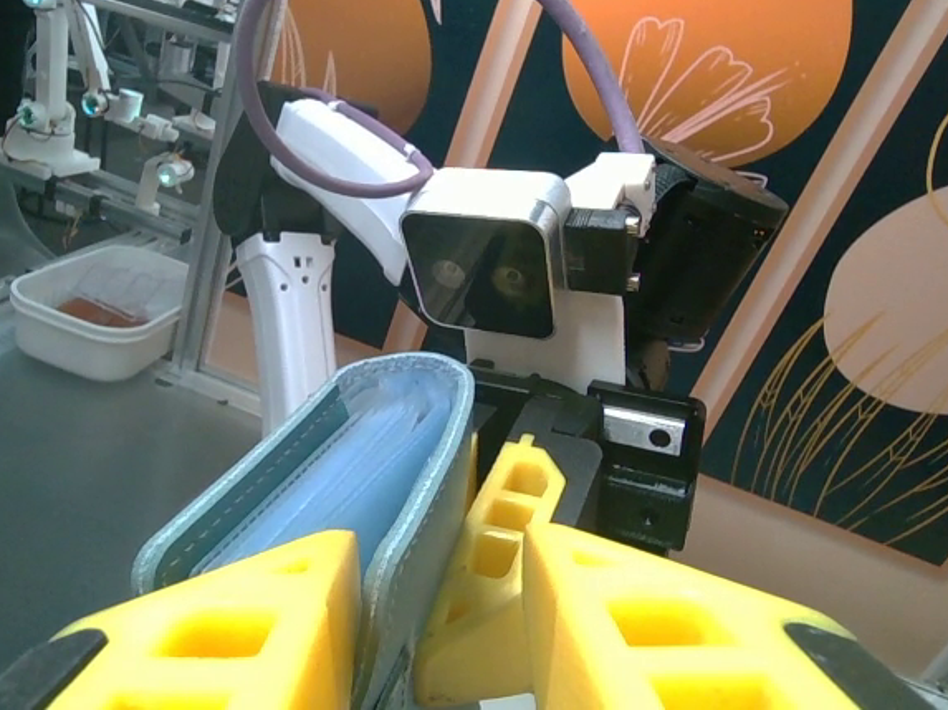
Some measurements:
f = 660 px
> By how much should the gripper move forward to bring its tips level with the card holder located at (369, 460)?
0.026 meters.
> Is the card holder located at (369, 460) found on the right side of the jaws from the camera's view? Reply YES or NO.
NO.
